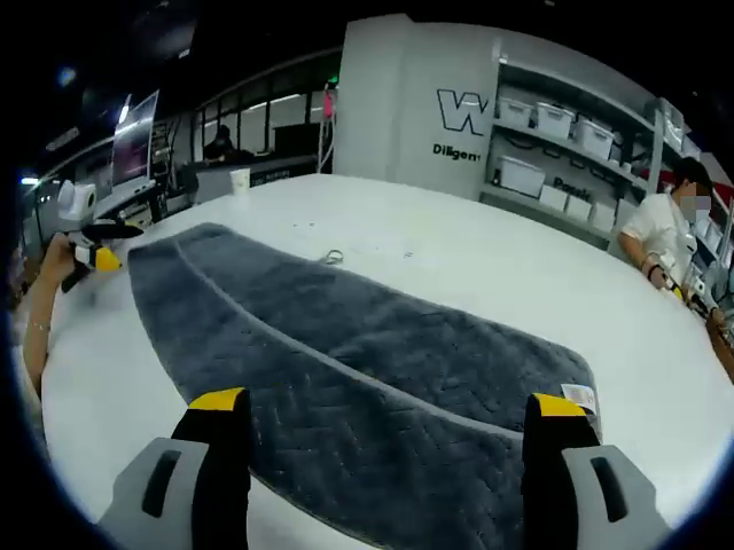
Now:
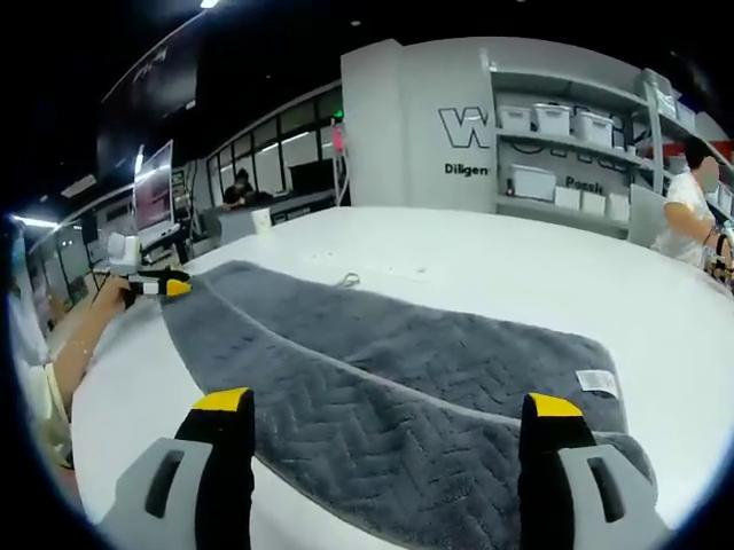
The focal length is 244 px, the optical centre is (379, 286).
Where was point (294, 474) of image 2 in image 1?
[286, 488]
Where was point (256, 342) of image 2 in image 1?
[231, 324]
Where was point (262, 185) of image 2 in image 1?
[244, 143]
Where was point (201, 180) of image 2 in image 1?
[183, 134]
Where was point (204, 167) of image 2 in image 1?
[188, 121]
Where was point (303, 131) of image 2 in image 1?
[294, 92]
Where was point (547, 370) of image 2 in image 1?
[535, 380]
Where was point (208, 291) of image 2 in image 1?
[177, 258]
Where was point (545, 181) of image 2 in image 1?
[533, 178]
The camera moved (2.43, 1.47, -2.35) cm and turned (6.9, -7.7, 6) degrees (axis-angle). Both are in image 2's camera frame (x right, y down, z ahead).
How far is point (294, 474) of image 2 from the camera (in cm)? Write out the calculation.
Same point in image 1: (286, 488)
Lens distortion: too large to triangulate
Depth by eye ≈ 11.2 cm
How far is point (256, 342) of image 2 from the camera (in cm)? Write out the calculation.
Same point in image 1: (231, 324)
Lens distortion: too large to triangulate
Depth by eye ≈ 23.9 cm
